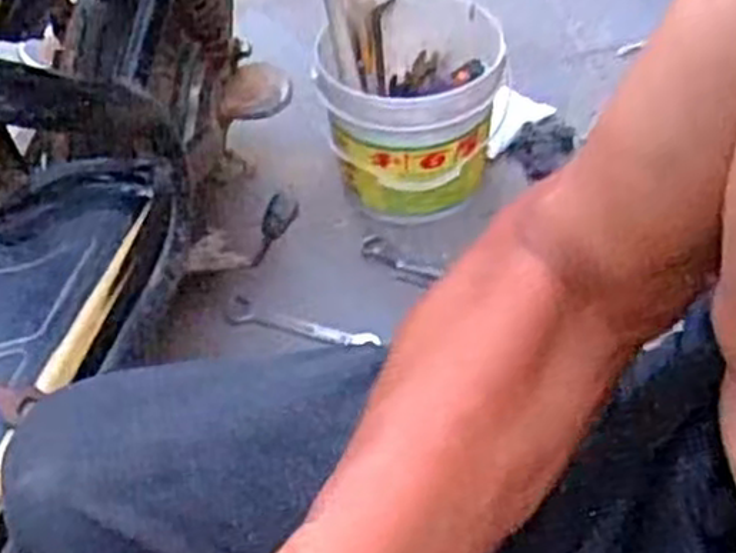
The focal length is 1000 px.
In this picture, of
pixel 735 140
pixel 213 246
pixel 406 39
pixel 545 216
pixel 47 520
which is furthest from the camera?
pixel 406 39

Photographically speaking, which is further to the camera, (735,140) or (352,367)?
(352,367)

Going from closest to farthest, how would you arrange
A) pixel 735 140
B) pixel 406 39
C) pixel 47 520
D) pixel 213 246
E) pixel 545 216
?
pixel 735 140
pixel 545 216
pixel 47 520
pixel 213 246
pixel 406 39

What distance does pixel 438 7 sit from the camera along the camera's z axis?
3.926ft

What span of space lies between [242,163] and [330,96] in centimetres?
12.0

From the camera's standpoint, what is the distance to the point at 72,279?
73.0 centimetres

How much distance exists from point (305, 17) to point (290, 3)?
29mm

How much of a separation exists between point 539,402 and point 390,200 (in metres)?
0.76

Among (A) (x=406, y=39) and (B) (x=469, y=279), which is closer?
(B) (x=469, y=279)

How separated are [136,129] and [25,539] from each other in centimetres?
59.6

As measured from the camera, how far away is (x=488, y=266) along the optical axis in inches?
15.73

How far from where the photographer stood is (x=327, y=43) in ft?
3.63

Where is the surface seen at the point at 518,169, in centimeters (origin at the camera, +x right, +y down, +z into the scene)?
(17.5, -12.6, 119.2)

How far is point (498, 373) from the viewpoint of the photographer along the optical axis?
0.38m

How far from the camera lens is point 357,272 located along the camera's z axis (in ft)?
3.65

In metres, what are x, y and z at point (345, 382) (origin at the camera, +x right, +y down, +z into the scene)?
(-0.011, 0.052, 0.488)

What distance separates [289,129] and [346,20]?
6.14 inches

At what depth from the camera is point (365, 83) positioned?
45.95 inches

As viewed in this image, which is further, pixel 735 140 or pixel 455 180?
pixel 455 180

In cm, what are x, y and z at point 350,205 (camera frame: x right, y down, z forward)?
(-2.0, -8.1, 113.4)

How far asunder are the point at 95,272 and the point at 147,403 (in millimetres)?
289

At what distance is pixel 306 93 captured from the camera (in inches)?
41.73

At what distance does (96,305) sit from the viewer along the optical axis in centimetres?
71.7
